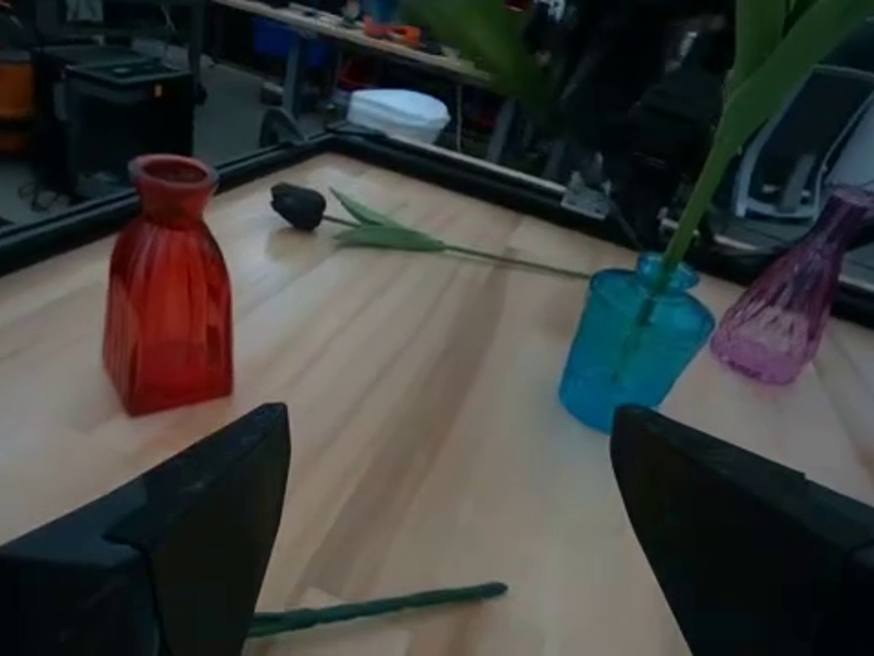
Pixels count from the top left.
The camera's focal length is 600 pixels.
**Question:** Starting at the red vase @ (167, 323) and applying the offset to the teal vase @ (623, 369) twice, on which side of the teal vase @ (623, 369) do you land, left or right?
**Answer:** Right.

**Question:** If the red vase @ (167, 323) got shoved away from the teal vase @ (623, 369), would it move to the right from the camera's view?
**Answer:** No.

